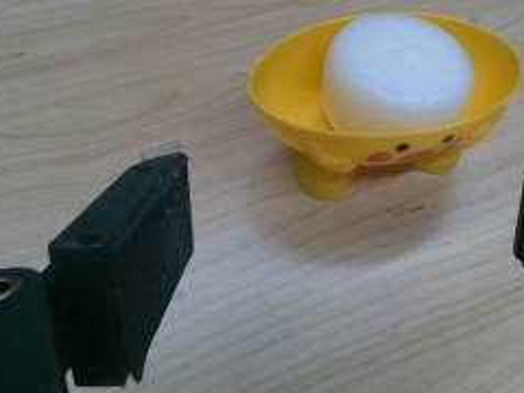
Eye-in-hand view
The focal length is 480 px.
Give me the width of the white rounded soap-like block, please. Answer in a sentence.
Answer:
In reality, the white rounded soap-like block is 6.4 centimetres wide.
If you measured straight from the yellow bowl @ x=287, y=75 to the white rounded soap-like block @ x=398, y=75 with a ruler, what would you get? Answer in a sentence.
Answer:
The real-world distance between the yellow bowl @ x=287, y=75 and the white rounded soap-like block @ x=398, y=75 is approximately 5.3 centimetres.
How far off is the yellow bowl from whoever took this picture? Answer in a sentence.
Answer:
In camera coordinates, the yellow bowl has a depth of 22.0 centimetres.
